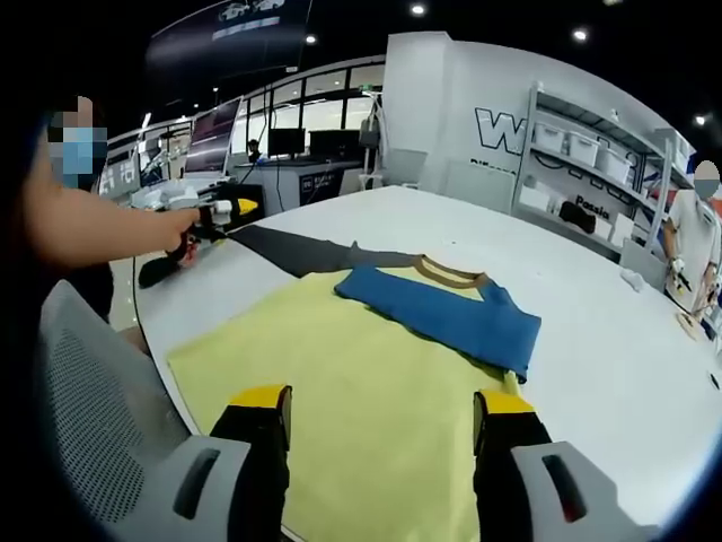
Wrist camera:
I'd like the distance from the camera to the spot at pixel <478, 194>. around 1.26 m
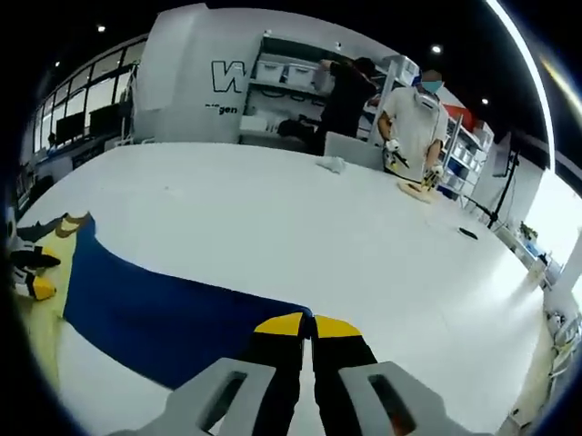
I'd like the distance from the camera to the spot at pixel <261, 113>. around 1.75 m
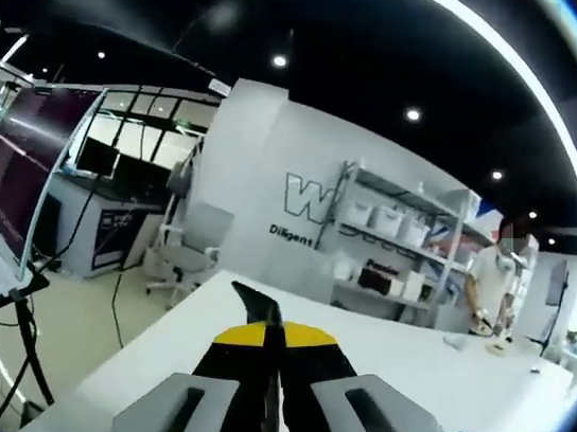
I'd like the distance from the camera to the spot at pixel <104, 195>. around 1.34 m
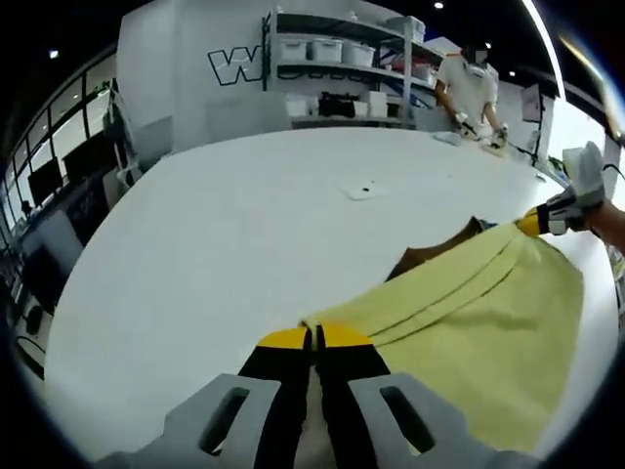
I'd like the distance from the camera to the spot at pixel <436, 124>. around 1.03 m
